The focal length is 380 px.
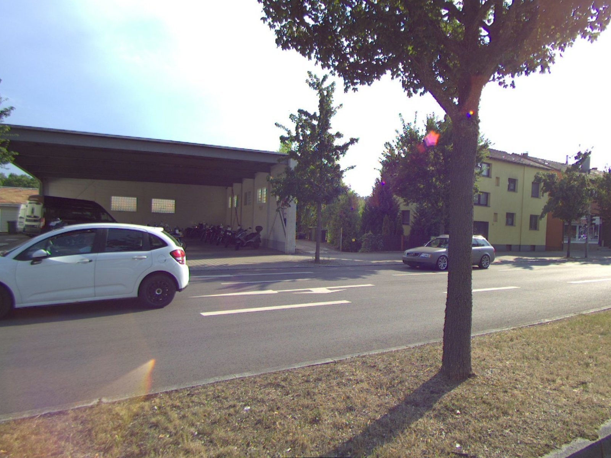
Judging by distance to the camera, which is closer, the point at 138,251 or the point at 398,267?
the point at 138,251

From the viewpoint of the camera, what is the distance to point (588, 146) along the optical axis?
86.3 feet

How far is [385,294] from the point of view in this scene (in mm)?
8504

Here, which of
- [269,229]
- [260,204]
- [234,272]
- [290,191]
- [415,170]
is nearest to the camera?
[234,272]

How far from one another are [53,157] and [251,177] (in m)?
11.9

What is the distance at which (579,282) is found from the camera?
11356mm

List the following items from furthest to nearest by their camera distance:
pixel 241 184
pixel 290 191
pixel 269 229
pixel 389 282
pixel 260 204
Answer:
pixel 241 184, pixel 260 204, pixel 269 229, pixel 290 191, pixel 389 282

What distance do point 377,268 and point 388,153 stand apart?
944 cm

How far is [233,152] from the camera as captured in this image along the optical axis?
1892 centimetres

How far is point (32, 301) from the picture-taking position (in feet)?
20.2

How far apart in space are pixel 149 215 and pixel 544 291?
3296 centimetres

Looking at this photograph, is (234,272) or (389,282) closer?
(389,282)

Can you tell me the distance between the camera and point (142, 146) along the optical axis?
16.8 meters

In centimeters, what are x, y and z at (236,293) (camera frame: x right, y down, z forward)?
(-152, 137, 835)

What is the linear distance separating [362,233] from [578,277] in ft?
40.0

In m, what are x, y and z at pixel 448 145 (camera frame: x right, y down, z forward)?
(1.25, -0.70, 3.25)

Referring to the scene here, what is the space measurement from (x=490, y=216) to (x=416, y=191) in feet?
43.0

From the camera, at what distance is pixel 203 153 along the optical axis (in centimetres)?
1815

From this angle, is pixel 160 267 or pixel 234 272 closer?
pixel 160 267

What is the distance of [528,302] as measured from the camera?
7.86m

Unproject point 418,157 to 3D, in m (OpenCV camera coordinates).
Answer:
(5.77, -3.50, 19.08)

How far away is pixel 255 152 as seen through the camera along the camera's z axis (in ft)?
63.9

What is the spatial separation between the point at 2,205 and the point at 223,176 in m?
19.7
